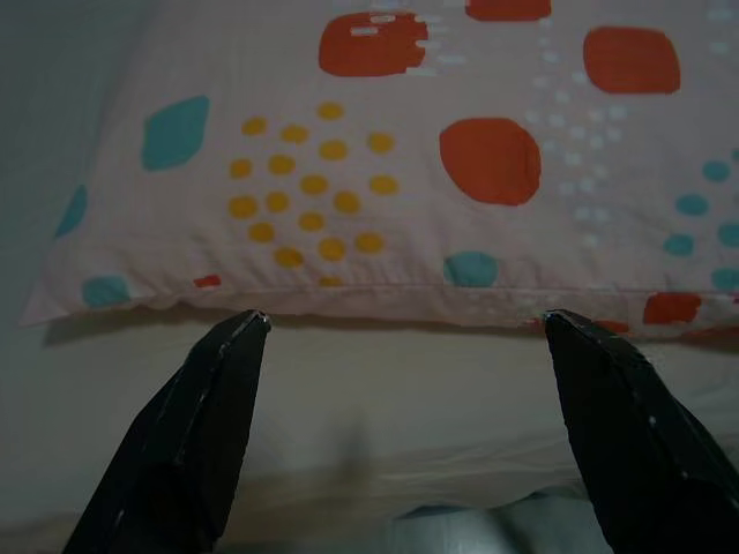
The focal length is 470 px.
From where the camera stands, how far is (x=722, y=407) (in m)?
0.302

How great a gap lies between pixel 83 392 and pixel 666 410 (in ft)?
1.226

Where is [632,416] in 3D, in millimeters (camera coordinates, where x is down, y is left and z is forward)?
(22, -42, 75)

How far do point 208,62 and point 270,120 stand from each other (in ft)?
0.241

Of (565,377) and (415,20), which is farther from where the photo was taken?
(415,20)

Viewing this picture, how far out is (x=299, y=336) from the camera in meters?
0.347

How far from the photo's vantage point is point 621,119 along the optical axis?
0.275 m

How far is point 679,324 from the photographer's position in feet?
0.912

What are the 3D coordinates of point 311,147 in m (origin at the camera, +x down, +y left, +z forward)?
(-0.077, 0.035, 0.279)

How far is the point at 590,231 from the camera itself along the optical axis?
0.879 feet

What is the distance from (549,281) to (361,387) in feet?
0.466

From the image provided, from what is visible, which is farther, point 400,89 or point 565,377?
point 400,89

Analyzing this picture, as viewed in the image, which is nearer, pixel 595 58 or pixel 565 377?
pixel 565 377

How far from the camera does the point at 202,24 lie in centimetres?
33.3

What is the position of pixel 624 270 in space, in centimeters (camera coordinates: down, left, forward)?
(-0.4, -14.3, 26.6)

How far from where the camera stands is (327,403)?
1.061ft

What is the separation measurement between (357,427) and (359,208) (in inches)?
5.74

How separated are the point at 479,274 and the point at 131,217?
21.8 cm

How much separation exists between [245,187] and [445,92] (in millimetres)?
133

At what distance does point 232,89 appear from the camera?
0.300m

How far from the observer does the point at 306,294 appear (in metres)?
0.298
